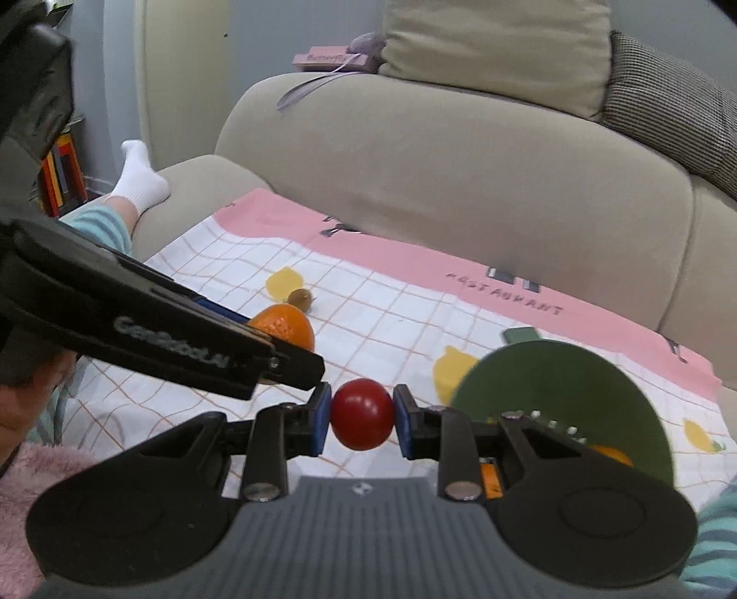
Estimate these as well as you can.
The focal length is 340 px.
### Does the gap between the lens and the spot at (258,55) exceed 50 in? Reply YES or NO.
NO

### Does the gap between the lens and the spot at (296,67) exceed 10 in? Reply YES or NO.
YES

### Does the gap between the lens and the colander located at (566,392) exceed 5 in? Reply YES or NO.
YES

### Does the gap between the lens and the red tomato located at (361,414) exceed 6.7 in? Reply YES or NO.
NO

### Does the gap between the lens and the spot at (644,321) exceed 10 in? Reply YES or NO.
YES

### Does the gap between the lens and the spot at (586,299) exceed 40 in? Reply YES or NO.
NO

